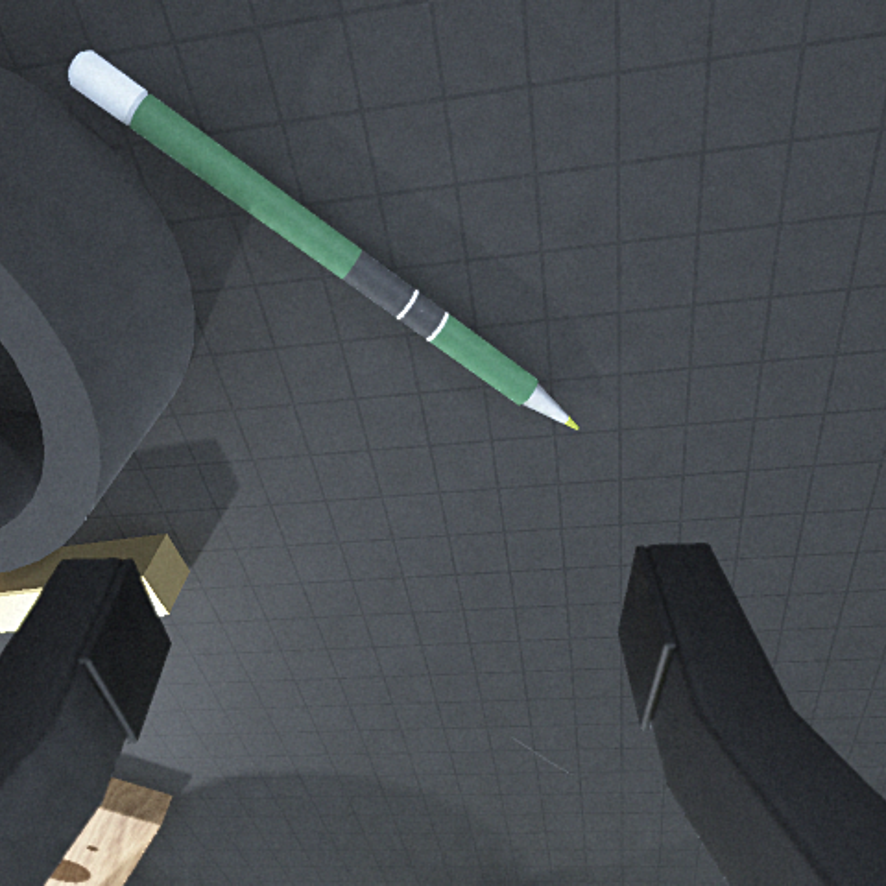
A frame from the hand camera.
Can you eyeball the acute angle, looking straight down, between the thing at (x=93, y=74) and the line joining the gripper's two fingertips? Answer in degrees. 39
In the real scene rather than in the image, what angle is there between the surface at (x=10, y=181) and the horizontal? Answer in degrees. 90
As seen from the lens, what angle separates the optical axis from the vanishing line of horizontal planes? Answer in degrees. 53
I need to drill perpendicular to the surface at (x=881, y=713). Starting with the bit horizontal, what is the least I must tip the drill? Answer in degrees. 90
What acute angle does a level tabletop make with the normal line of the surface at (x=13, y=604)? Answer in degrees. 89
